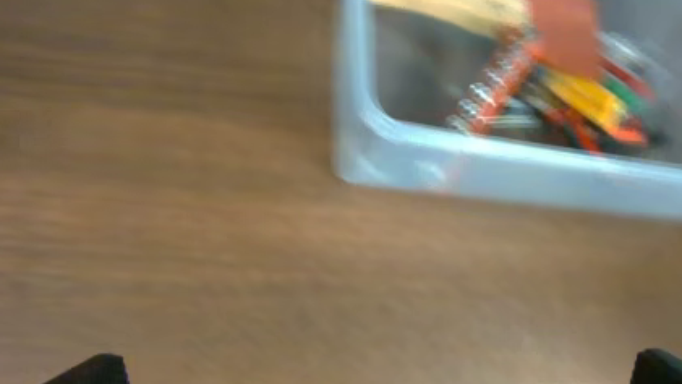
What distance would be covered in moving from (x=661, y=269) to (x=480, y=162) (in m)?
0.198

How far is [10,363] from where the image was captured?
0.253m

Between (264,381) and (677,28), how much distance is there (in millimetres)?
420

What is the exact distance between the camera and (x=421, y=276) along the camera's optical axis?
315 millimetres

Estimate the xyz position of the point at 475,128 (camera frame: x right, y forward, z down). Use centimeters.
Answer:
(8.8, 33.6, -4.1)

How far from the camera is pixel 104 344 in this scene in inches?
10.42

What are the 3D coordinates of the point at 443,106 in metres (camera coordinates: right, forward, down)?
(0.072, 0.363, -0.060)

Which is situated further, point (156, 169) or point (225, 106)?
point (225, 106)

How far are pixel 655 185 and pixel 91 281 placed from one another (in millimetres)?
309

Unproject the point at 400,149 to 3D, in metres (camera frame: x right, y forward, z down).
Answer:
(0.030, 0.256, -0.021)

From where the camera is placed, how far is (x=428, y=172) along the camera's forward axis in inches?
11.55

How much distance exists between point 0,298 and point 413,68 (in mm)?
274

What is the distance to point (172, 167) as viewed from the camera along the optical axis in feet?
0.996

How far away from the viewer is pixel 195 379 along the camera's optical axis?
26.8 cm

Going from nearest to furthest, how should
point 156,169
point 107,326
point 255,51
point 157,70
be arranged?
point 107,326, point 156,169, point 157,70, point 255,51

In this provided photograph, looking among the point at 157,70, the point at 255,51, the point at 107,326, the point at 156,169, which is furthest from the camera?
the point at 255,51

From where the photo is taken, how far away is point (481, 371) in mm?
303

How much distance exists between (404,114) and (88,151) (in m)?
0.190

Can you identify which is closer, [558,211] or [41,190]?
[41,190]

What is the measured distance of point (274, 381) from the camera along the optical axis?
276 millimetres

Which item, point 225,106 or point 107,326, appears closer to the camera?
point 107,326

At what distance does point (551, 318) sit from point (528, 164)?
0.121m

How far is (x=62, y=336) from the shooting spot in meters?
0.262
